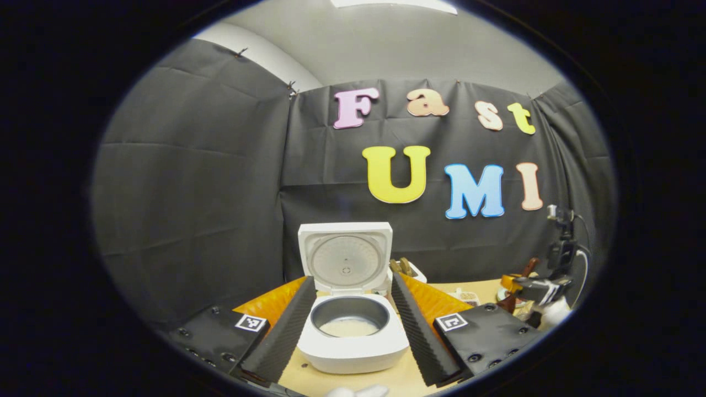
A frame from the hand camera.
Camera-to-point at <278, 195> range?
104.8 cm
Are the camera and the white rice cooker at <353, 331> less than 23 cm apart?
No
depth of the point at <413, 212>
87.6 cm
